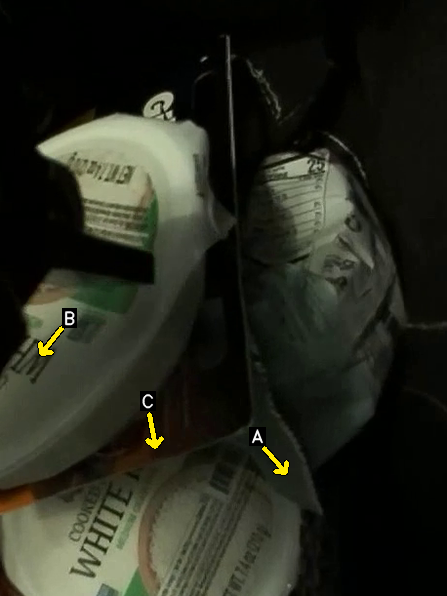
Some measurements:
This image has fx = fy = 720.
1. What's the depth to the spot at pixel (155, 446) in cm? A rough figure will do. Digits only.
21
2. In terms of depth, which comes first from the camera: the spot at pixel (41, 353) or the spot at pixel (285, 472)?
spot at pixel (41, 353)
